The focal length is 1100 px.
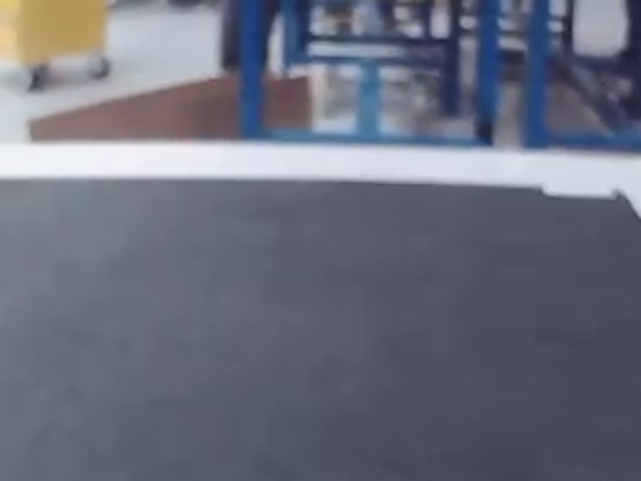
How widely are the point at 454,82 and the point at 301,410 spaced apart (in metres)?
3.987

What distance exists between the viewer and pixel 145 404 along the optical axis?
58.4cm

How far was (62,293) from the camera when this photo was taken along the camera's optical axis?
72.7cm

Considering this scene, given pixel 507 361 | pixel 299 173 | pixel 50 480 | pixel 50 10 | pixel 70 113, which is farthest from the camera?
pixel 50 10

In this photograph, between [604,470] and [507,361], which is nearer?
[604,470]

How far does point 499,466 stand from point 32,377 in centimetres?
27.2

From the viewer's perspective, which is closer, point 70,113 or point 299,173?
point 299,173

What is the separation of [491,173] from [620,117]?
2999mm

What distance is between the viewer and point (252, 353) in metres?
0.644

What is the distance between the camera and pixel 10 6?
4572 mm

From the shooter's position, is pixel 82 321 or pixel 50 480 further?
pixel 82 321

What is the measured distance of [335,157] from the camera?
1.060 metres

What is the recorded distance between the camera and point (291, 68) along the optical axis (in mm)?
4193

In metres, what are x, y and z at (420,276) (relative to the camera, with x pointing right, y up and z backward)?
(0.070, -0.025, -0.765)

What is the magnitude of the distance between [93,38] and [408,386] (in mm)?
4489

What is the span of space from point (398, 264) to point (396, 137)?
7.693 ft

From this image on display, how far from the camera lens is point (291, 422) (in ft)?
1.867

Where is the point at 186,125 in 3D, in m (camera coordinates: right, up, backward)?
(-0.393, 0.344, -3.198)

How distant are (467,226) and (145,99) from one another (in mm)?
2361

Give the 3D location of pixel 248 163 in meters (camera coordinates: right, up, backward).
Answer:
(-0.069, 0.074, -1.039)

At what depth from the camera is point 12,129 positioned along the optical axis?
4.091 meters

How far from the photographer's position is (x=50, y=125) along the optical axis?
2945mm

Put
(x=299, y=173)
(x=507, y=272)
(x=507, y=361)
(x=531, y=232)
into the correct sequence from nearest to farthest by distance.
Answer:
(x=507, y=361) → (x=507, y=272) → (x=531, y=232) → (x=299, y=173)
